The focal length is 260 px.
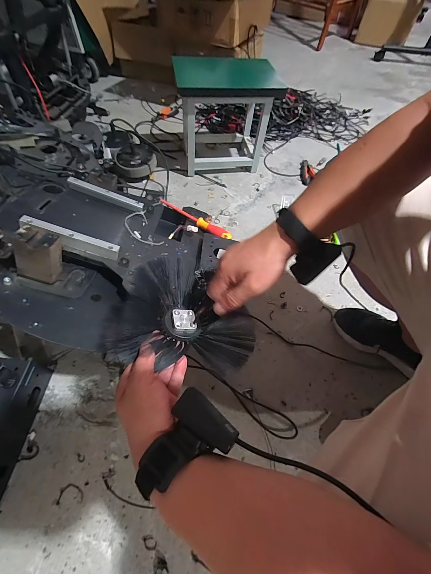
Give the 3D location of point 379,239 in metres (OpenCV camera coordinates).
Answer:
(0.263, -0.076, 0.415)

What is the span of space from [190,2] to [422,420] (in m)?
1.478

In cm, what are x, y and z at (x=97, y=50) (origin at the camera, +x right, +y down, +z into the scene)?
(-59.7, -119.7, 130.8)

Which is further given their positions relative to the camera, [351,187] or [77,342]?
[77,342]

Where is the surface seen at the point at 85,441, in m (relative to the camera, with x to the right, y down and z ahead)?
(-0.273, 0.326, 0.540)

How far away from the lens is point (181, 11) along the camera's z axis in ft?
3.479

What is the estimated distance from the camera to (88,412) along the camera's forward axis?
56.1 cm

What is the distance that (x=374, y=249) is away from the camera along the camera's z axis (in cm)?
42.5

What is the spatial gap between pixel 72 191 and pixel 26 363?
0.408 metres

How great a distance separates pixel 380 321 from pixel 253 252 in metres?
0.475

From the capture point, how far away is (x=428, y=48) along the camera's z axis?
1.694m

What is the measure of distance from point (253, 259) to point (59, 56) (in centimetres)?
156.8

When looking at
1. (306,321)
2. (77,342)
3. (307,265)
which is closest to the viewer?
(307,265)

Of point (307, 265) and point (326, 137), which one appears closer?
point (307, 265)

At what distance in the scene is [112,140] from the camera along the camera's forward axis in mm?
1031

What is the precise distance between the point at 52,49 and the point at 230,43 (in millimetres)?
811

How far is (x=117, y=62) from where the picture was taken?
1428 millimetres

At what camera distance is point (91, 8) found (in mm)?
1206

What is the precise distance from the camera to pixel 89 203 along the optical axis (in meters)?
0.632

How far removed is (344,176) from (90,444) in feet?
2.176

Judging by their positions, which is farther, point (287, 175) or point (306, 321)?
point (287, 175)

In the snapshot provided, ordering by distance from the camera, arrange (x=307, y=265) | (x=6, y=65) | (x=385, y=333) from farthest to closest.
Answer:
(x=6, y=65), (x=385, y=333), (x=307, y=265)

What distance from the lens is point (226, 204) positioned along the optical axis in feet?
3.113
